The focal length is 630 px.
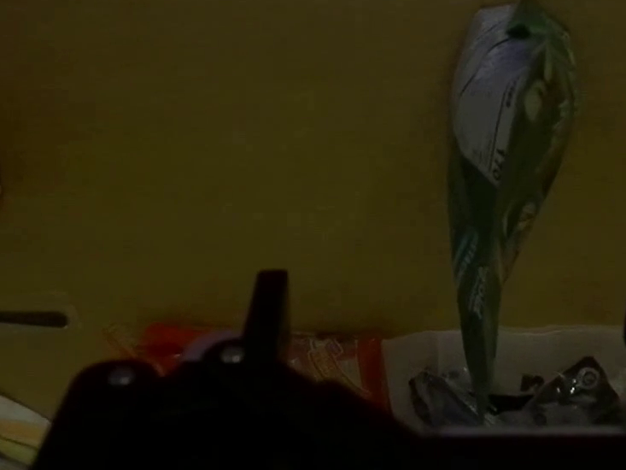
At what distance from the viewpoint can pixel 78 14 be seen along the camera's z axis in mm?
397

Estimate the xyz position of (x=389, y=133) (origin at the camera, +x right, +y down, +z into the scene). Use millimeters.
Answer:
(48, -63, 389)

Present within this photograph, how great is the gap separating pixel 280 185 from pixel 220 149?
47 millimetres

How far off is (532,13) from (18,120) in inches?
13.74

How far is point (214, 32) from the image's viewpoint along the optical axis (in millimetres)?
381

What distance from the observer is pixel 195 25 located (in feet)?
1.25

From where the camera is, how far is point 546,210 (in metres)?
0.39

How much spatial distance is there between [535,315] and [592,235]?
7.6 centimetres

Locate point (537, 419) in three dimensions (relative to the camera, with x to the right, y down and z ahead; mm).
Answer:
(159, 130, 435)

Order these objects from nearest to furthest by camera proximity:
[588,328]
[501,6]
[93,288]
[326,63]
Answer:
[501,6]
[326,63]
[588,328]
[93,288]

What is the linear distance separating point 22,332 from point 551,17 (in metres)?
0.51

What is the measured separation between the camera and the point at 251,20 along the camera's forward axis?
14.62 inches

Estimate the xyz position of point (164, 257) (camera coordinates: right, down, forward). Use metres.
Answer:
(-0.115, 0.018, 0.494)

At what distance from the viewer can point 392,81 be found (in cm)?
37.0

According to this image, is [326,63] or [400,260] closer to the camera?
[326,63]

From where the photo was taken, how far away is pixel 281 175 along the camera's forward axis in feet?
1.40

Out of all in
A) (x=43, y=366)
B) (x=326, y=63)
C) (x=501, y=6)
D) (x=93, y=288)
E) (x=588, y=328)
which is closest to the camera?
(x=501, y=6)

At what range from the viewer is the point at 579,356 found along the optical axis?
43.2cm

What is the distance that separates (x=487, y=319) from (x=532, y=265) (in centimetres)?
18.8

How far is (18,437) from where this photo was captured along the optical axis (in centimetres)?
64.3

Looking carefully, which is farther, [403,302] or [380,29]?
[403,302]

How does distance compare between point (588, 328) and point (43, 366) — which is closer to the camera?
point (588, 328)

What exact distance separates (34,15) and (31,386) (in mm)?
378
